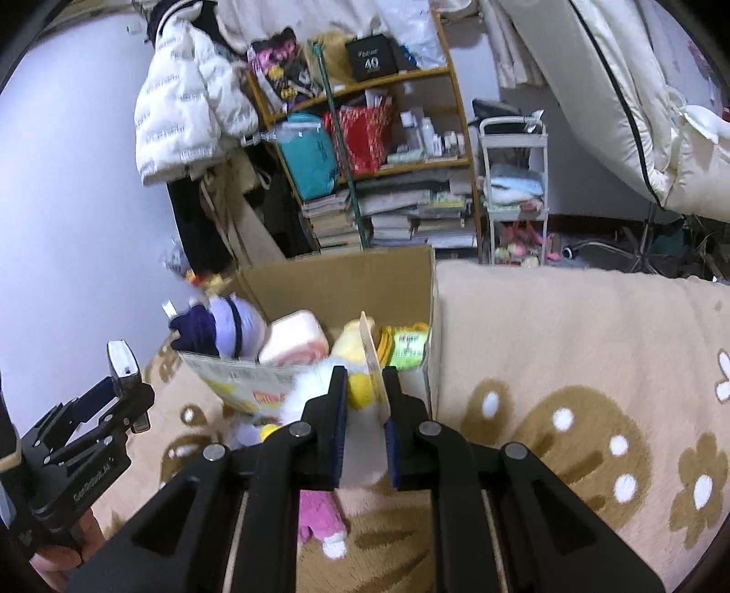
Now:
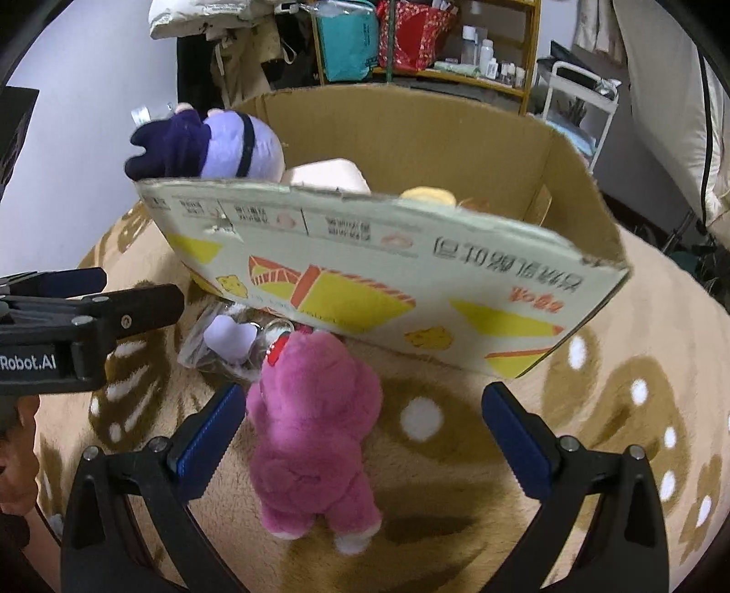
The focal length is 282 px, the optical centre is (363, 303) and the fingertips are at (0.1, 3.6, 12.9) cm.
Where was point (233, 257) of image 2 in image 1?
[244, 392]
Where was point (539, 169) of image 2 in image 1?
[428, 280]
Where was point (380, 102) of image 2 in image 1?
[315, 266]
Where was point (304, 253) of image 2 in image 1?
[275, 388]
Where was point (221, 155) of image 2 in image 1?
[224, 332]
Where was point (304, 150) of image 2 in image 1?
[279, 304]
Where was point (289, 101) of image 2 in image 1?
[259, 275]
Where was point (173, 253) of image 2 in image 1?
[209, 388]
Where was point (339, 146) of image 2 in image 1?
[299, 299]
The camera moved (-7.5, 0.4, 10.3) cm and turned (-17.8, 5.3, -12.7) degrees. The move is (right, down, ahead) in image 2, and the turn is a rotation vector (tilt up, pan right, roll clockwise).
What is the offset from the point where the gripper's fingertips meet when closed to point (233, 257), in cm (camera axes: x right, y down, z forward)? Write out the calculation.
Same point in image 1: (244, 392)
Lens distortion: too large to triangulate
Depth ≈ 13.7 cm
Right of the camera ≈ -6.9 cm
Down from the camera ≈ -2.4 cm
From the fingertips = (right, down, depth) − fingertips = (-6.9, -2.4, 13.7) − (0.1, 3.6, 12.9) = (-7.0, -6.0, 0.8) cm
If I closed now, would that point be between the fingertips? no
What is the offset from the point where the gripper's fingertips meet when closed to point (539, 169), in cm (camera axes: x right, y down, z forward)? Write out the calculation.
Same point in image 1: (428, 280)
Lens distortion: too large to triangulate
Depth ≈ 16.4 cm
Right of the camera ≈ 13.2 cm
Down from the camera ≈ -10.0 cm
From the fingertips = (right, down, depth) − fingertips = (13.2, -10.0, 16.4) − (0.1, 3.6, 12.9) = (13.1, -13.6, 3.5) cm
If I closed now, would that point be between the fingertips? no
